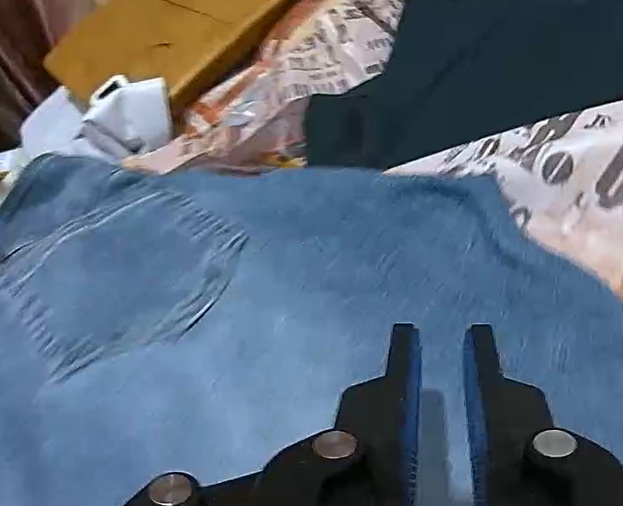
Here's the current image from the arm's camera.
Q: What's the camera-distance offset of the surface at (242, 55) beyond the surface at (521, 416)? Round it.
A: 44 cm
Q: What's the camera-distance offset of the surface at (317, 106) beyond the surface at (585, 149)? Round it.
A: 16 cm
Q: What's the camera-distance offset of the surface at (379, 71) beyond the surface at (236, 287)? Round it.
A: 18 cm
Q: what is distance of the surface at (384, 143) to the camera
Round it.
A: 30 cm
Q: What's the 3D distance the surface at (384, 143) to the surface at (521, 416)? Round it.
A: 24 cm
